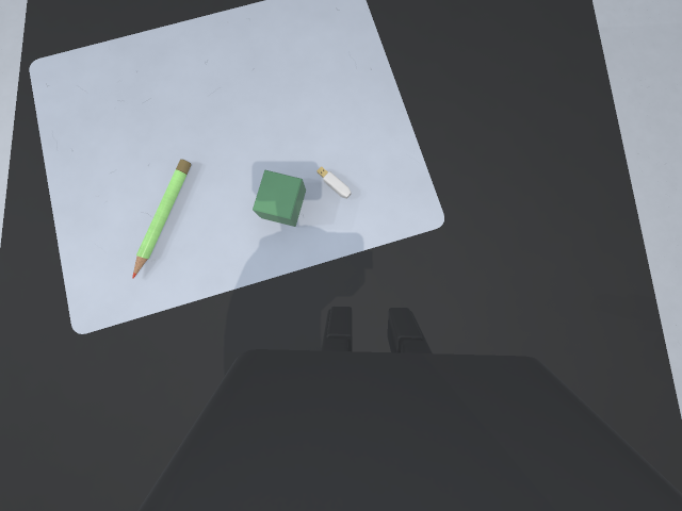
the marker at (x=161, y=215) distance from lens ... 31.4cm
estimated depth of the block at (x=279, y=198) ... 29.2cm
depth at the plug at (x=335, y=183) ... 31.9cm
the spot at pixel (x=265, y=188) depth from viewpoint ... 29.3cm
